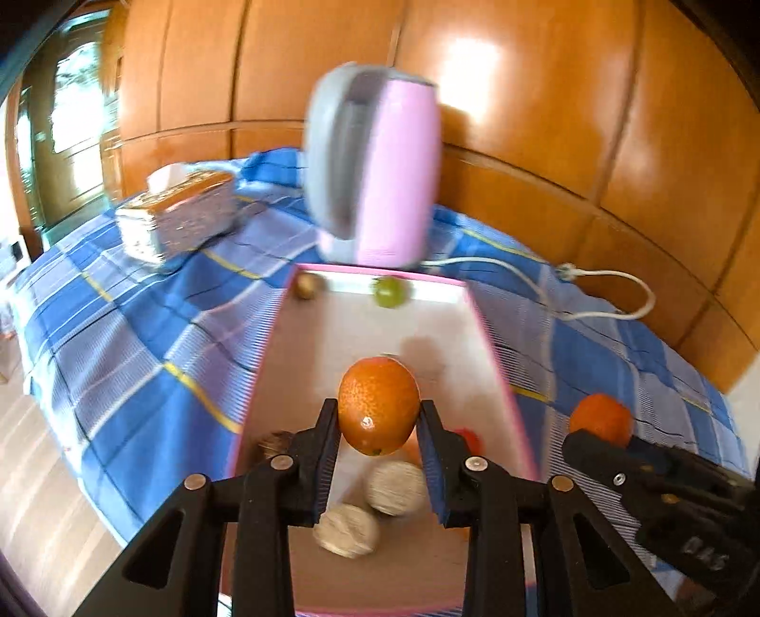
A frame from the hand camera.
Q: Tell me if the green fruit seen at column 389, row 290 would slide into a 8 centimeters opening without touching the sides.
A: yes
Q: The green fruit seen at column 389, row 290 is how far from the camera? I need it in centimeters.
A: 28.8
